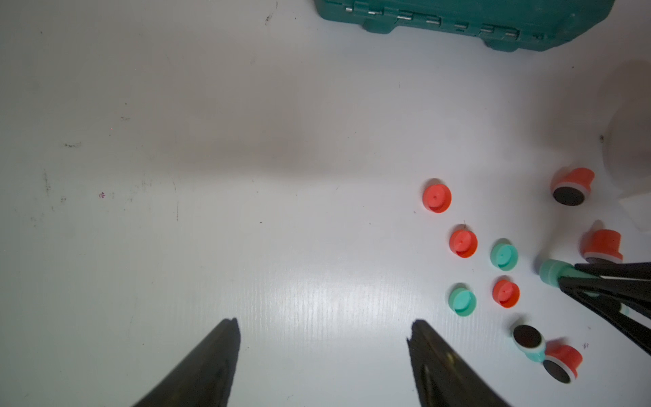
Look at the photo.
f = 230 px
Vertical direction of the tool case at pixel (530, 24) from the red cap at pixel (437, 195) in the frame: up
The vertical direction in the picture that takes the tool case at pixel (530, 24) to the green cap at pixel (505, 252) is down.
